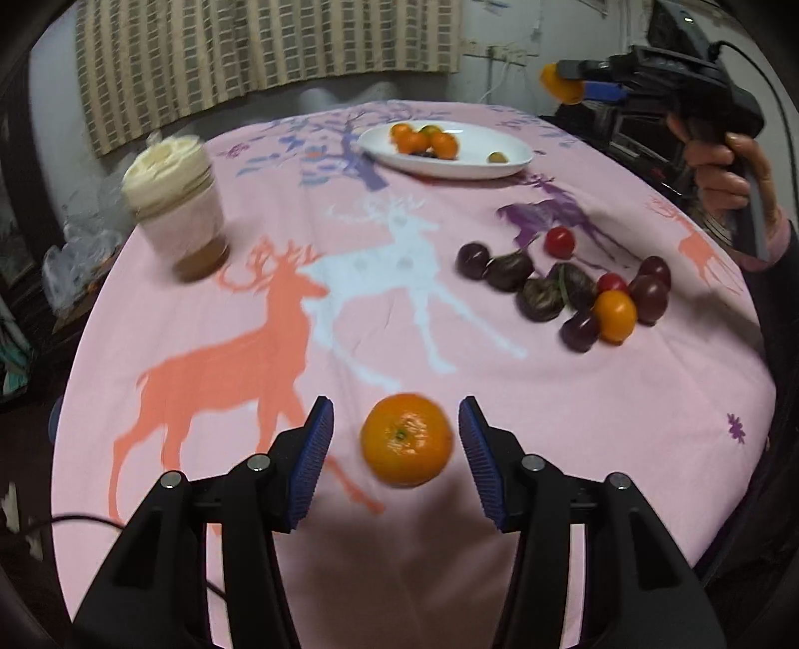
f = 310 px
Question: From the camera's view, which of right or left makes the statement 'the large orange located at (406, 433) lies to the ___ of the cream lid located at (170, 167)' untrue? Return JSON.
Answer: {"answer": "left"}

Question: To drag a selection box from the center of the large orange located at (406, 433) to the center of the cream lid located at (170, 167) in top-origin pixel coordinates, would the y displacement be negative or positive? Return JSON.
Answer: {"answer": "negative"}

